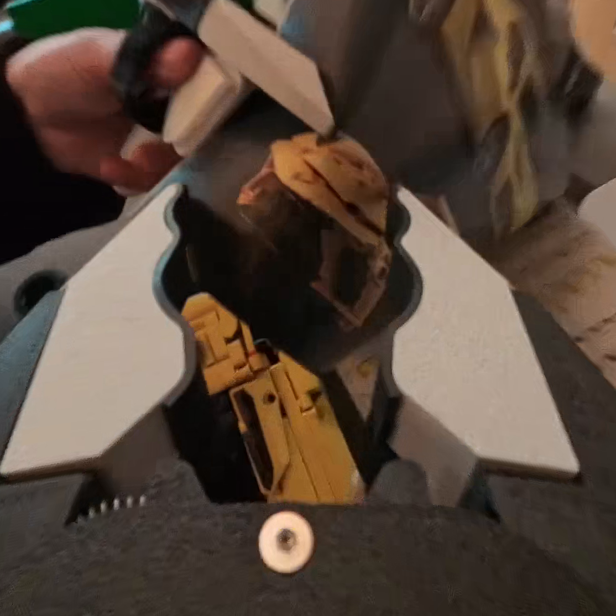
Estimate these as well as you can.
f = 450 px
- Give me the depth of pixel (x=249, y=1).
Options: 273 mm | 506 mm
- 506 mm
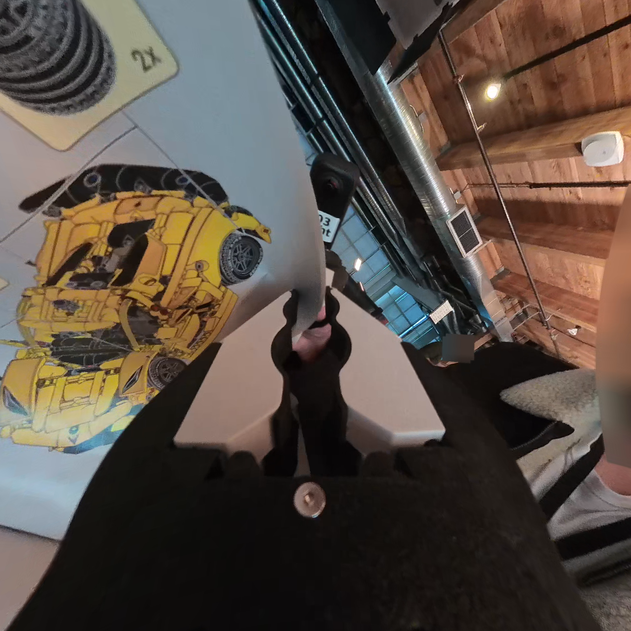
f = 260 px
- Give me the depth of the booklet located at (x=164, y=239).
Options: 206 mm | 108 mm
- 108 mm
